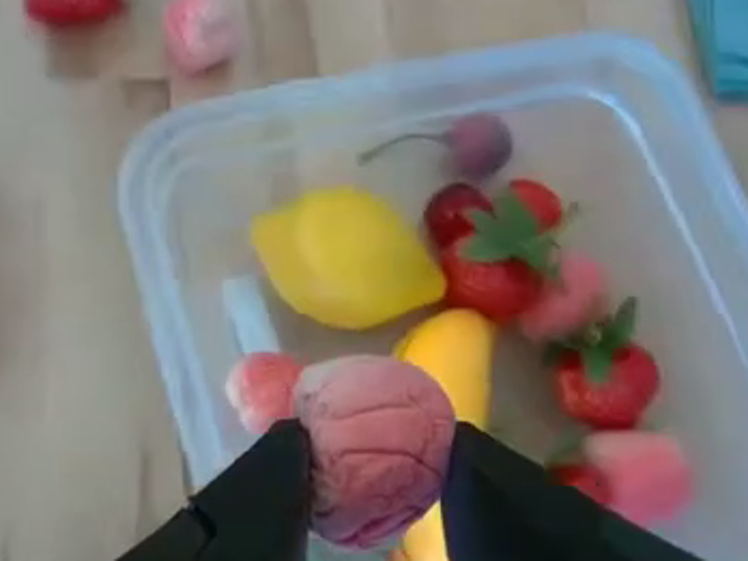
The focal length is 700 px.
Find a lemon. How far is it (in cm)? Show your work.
Pixel: (347, 259)
Endpoints: (314, 190), (378, 326)
Span in the image = sqrt((378 - 314)^2 + (326 - 190)^2) = 150 px
Actual span: about 4.6 cm
Depth = focal length * actual span / span in the image = 700 * 4.6 / 150 = 21.5 cm
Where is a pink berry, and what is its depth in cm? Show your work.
Pixel: (370, 428)
Endpoints: (363, 355), (396, 532)
Span in the image = sqrt((396 - 363)^2 + (532 - 355)^2) = 180 px
Actual span: about 2.5 cm
Depth = focal length * actual span / span in the image = 700 * 2.5 / 180 = 9.7 cm
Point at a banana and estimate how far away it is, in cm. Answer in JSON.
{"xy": [458, 355], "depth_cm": 21.2}
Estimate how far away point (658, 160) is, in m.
0.285
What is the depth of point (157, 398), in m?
0.224
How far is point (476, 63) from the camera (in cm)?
28.2
